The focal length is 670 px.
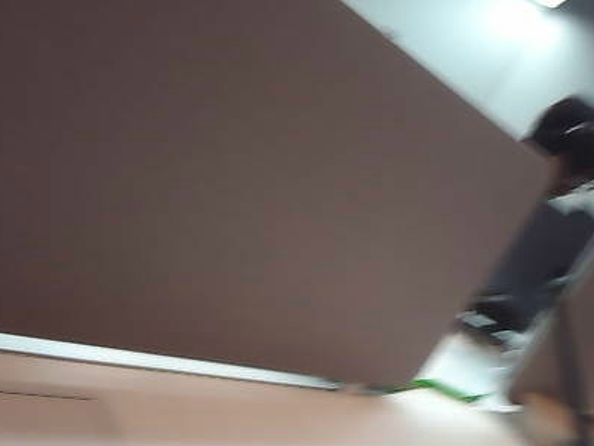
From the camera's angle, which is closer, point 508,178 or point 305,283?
point 305,283

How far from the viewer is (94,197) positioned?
0.476 meters

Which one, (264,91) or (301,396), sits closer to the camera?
(264,91)

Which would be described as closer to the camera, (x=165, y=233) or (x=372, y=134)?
(x=165, y=233)

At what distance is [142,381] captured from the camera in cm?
57.0

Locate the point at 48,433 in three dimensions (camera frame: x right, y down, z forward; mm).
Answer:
(-163, 139, 456)

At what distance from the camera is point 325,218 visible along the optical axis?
58.9 cm

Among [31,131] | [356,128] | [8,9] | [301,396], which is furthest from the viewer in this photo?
[301,396]

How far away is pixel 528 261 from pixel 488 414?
1.331 ft

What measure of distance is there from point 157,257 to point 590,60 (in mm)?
3452

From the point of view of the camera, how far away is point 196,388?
598 millimetres

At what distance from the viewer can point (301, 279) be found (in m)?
0.612

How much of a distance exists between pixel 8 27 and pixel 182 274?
0.218 m

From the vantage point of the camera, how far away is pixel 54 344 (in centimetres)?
55.3

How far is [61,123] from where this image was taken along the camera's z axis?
441mm

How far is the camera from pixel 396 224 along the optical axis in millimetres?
637

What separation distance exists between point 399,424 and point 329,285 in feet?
0.732

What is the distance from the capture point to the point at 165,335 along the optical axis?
0.570m

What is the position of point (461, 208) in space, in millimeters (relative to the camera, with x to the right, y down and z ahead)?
(167, -16, 674)

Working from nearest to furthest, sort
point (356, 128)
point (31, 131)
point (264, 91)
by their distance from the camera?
point (31, 131) → point (264, 91) → point (356, 128)

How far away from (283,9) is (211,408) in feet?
1.079

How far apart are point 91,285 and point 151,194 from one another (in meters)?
0.082

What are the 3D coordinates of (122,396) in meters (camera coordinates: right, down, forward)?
(-0.135, 0.136, 0.535)
